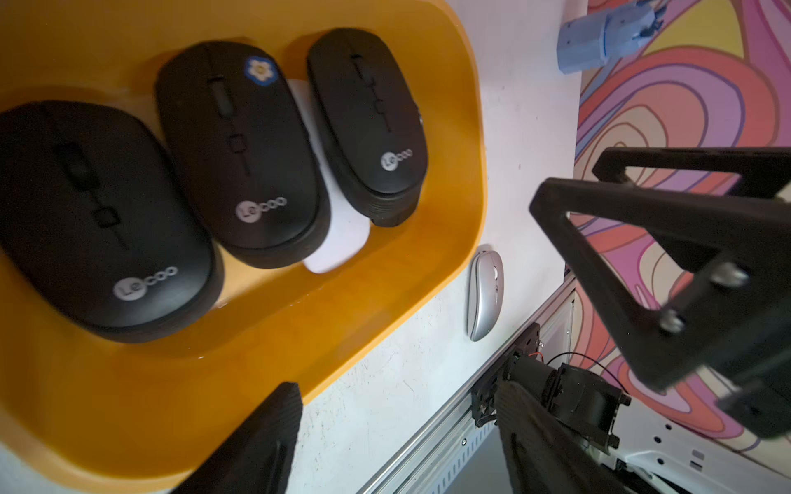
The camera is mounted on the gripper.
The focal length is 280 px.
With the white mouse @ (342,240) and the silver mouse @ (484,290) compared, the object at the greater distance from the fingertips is the silver mouse.
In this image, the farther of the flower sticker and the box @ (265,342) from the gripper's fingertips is the flower sticker.
